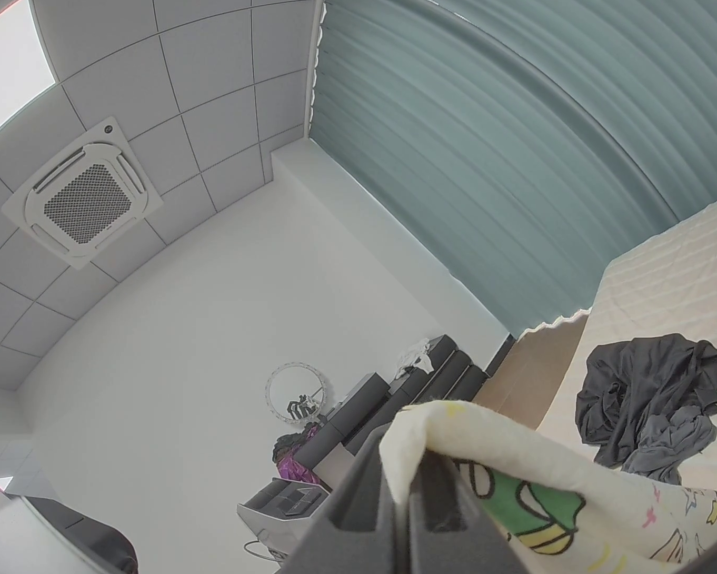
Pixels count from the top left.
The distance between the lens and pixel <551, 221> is 137cm.
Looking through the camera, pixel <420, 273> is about 235cm away.
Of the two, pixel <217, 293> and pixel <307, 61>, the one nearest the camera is pixel <307, 61>.
